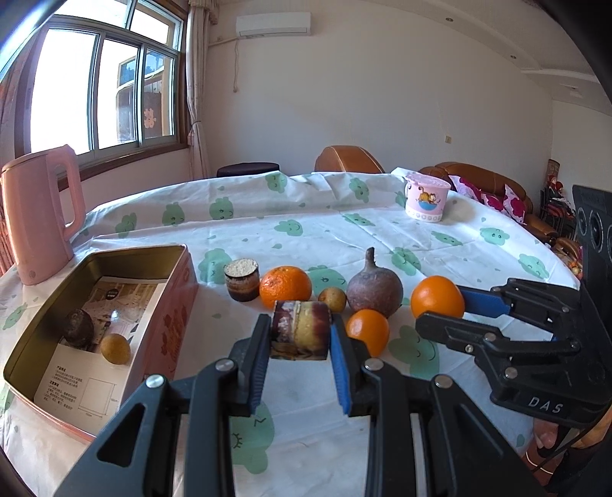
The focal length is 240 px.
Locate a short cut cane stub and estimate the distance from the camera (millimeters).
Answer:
(242,279), 209 millimeters

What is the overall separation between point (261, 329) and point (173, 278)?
0.365 ft

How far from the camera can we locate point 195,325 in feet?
0.613

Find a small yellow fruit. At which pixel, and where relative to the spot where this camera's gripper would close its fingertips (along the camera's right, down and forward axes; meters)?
[115, 347], offset (-0.140, 0.031, -0.002)

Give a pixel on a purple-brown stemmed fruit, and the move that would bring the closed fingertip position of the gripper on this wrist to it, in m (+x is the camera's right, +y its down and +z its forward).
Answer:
(375, 291), offset (0.060, -0.012, 0.046)

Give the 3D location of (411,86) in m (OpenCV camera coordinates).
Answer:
(1.267, -1.980, 1.869)

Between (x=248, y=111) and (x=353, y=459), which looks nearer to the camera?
(x=353, y=459)

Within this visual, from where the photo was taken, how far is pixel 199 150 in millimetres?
1978

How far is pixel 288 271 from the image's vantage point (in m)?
0.204

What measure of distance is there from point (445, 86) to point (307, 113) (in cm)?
179.0

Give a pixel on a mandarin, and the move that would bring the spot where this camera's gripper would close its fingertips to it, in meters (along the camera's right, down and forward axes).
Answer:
(285, 287), offset (-0.011, -0.014, 0.062)

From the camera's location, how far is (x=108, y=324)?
0.171 meters

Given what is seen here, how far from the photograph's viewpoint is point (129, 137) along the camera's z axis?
3.999ft

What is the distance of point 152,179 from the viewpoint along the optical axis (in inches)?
58.77

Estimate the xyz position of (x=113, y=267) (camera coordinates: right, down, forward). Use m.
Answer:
(-0.226, 0.007, 0.218)

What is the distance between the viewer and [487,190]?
2085 millimetres

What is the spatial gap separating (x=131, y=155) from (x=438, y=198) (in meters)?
1.739

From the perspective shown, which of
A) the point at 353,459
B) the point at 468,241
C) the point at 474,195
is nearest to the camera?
the point at 353,459

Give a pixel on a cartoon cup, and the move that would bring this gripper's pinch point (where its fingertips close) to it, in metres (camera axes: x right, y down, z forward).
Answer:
[427, 201], offset (0.257, -0.156, 0.279)

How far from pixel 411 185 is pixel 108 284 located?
54.1 cm

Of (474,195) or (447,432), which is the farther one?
(474,195)

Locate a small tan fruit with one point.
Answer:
(332, 299)

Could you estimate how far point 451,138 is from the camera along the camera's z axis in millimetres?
2138
